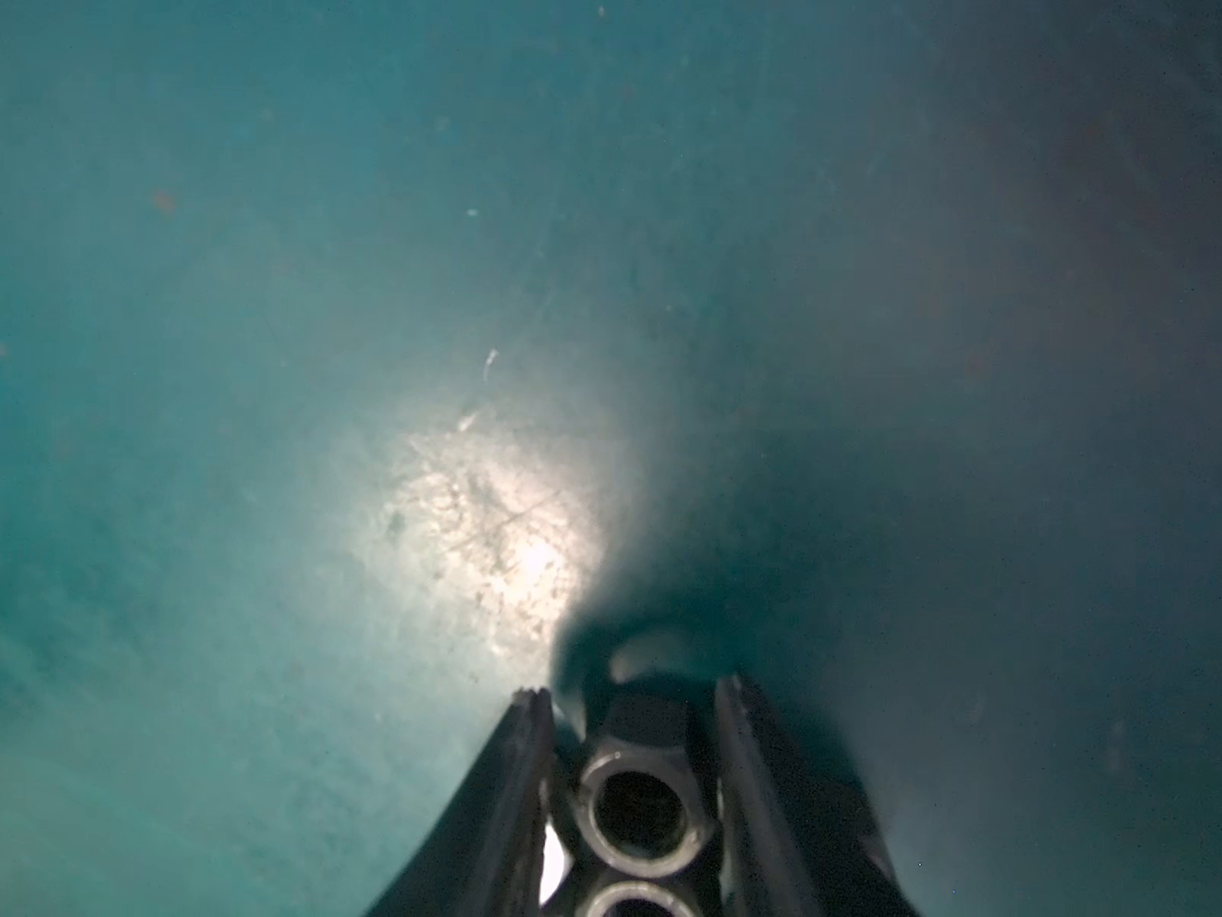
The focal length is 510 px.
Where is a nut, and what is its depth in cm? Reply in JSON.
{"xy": [645, 816], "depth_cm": 8.7}
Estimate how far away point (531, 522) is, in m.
0.10
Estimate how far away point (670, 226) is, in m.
0.08
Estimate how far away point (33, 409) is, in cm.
11.3
